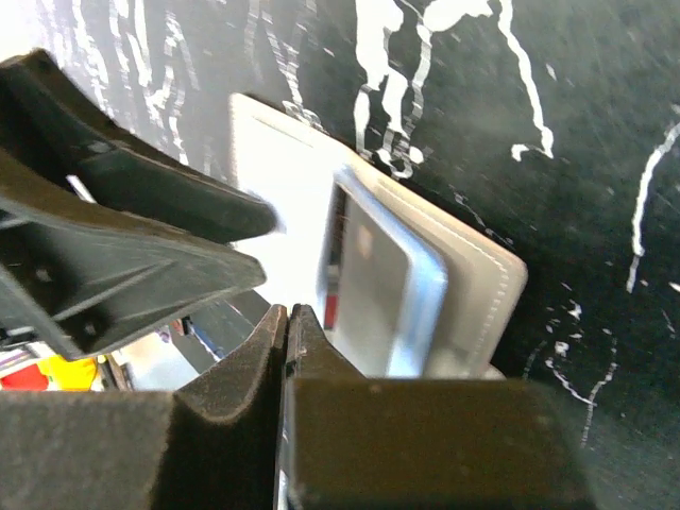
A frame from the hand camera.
Q: Need depth of the spot at (217, 75) from the camera. Reply in plain English.
A: Depth: 228 millimeters.
Q: Compute the norm of the vector from the spot at (118, 366) to the spot at (171, 283). Reply in plain English.
A: 732 millimeters
Q: what is distance of the spot at (118, 366) to the camera
Reply in plain English.
A: 801 millimeters.
Q: What's farther from the viewpoint: the spot at (482, 295) or the spot at (289, 164)? Reply in plain English.
A: The spot at (289, 164) is the farther one.
